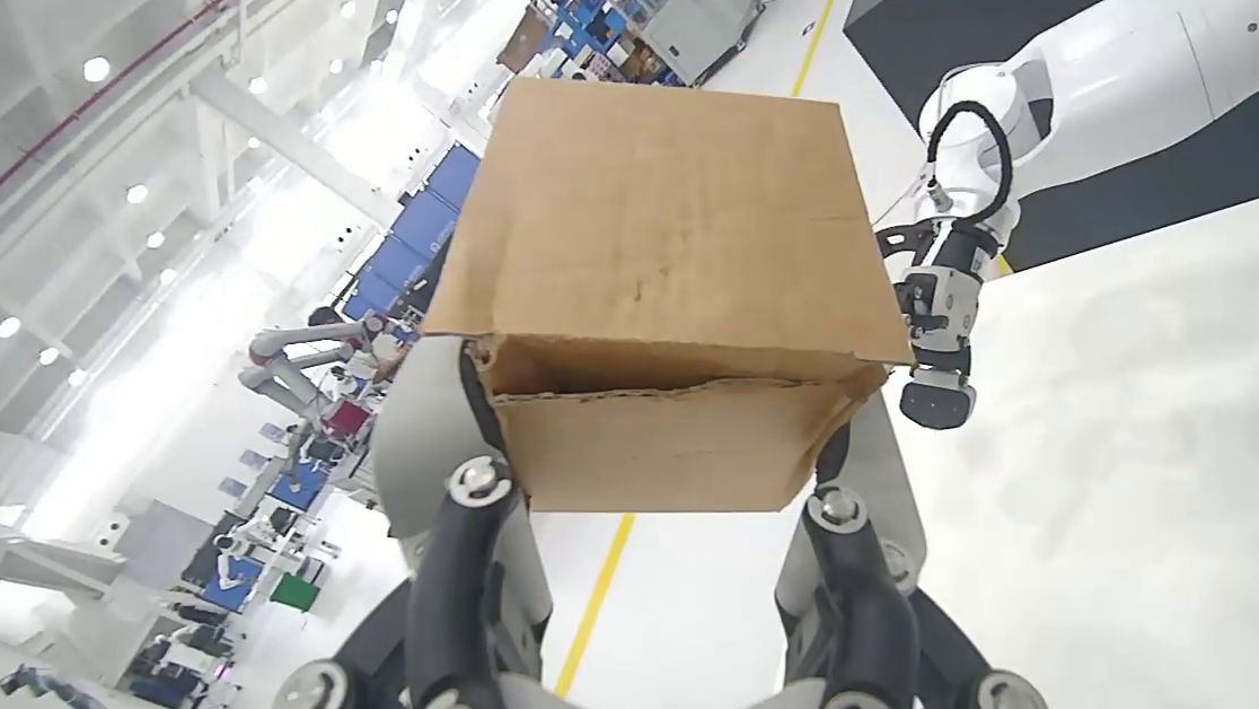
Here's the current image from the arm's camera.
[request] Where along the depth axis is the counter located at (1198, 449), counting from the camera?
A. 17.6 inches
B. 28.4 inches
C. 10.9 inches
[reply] A
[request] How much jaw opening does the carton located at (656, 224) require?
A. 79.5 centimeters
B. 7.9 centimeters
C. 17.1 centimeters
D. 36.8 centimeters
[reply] B
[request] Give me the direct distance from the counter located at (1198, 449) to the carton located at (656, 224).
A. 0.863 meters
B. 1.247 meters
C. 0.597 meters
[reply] C
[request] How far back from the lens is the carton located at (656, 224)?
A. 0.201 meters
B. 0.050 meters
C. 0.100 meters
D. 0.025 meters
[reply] C
